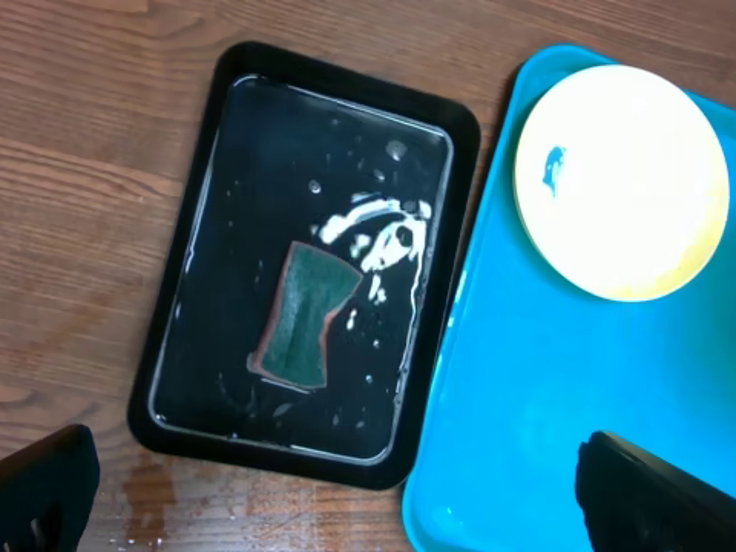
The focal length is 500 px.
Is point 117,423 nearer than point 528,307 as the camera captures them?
Yes

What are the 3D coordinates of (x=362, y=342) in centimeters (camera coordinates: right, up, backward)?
(-0.4, -4.8, -36.1)

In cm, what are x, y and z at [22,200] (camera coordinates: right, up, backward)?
(-23.2, 5.1, -32.0)

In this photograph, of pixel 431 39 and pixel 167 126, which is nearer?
pixel 167 126

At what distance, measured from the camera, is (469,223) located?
0.389 metres

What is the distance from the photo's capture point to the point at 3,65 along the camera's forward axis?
1.057ft

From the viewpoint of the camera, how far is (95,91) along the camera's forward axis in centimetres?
33.5

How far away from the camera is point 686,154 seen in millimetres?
427

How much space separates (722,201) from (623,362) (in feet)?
0.512

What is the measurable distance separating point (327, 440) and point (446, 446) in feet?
0.298

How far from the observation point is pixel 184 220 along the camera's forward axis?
338 millimetres

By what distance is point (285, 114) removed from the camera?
1.172 feet

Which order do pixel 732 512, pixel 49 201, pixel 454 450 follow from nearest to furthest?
1. pixel 732 512
2. pixel 49 201
3. pixel 454 450

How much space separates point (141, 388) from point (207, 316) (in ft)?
0.212

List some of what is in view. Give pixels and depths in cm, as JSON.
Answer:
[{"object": "sponge", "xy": [304, 313], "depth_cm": 35.3}]

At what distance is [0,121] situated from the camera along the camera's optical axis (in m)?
0.320

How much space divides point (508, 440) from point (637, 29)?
362mm

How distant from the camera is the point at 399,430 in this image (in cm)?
36.3
